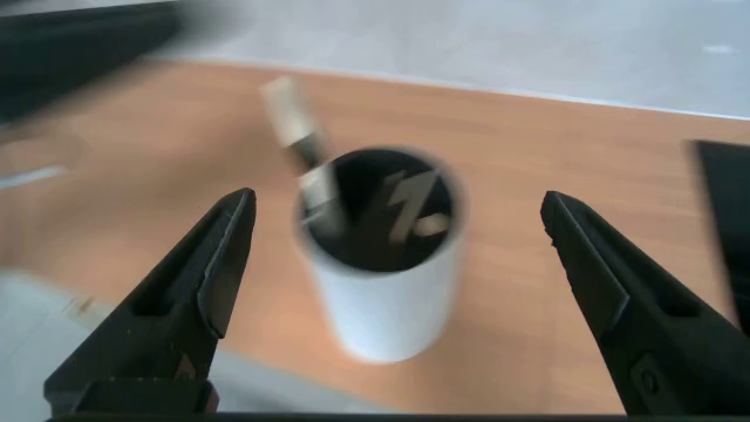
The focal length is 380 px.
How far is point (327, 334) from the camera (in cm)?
47.6
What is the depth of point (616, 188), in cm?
58.0
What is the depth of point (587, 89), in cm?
69.3
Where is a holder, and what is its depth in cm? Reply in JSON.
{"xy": [388, 293], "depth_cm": 31.4}
